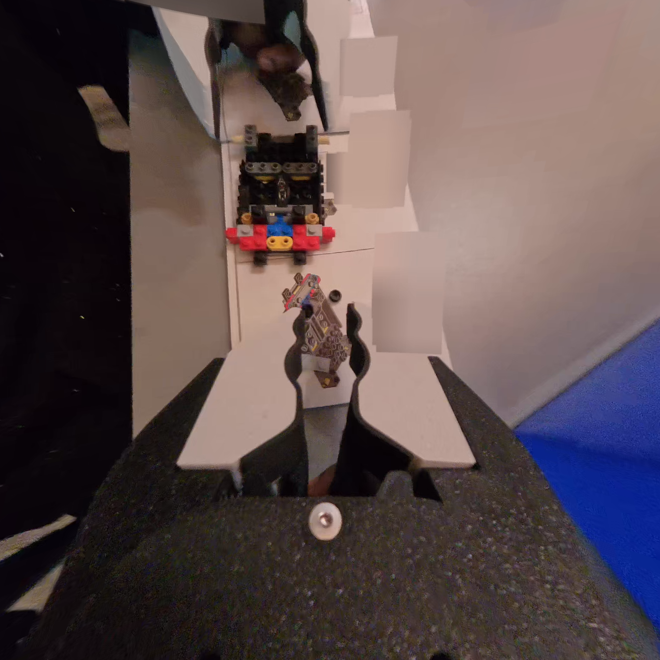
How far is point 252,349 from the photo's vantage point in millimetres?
98

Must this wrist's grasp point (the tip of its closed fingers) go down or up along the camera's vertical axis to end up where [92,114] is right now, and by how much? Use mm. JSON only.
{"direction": "up", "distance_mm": 160}

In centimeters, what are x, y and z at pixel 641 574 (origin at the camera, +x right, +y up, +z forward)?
(12.9, -10.2, 11.5)

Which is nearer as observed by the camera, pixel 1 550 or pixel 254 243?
pixel 254 243

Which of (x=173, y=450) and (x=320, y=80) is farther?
(x=320, y=80)

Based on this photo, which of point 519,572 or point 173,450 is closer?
point 519,572

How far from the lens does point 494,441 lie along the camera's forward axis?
0.067m

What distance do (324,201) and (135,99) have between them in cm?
16.7

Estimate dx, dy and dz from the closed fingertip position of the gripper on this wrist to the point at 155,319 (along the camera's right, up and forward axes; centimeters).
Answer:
(-10.6, -0.3, 2.6)

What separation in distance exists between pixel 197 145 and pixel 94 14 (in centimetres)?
14.3

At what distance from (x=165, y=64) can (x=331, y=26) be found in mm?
160

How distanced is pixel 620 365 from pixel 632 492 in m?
0.091

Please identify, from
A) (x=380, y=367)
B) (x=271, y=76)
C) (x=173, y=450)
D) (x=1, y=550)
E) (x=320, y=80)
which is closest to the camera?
(x=173, y=450)

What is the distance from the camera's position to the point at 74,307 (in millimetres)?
184

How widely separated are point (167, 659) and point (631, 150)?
0.349 metres

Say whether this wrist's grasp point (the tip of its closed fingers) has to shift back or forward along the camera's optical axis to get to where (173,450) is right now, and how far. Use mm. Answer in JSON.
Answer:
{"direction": "back", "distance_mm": 78}

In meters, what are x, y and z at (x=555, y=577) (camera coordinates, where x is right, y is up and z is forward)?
(0.037, -0.041, 0.046)

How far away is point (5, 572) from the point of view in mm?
271

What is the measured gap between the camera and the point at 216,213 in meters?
0.188

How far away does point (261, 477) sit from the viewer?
68 mm

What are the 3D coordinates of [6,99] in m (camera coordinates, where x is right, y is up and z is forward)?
(-0.207, 0.147, 0.177)

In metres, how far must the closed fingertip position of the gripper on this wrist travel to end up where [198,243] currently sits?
0.105

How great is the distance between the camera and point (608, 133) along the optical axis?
0.690ft

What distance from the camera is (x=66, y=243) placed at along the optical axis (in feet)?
0.604

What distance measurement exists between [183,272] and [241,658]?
0.596 feet

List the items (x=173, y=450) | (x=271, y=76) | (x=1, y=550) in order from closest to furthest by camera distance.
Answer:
(x=173, y=450)
(x=271, y=76)
(x=1, y=550)

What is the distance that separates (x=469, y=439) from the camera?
0.222 feet
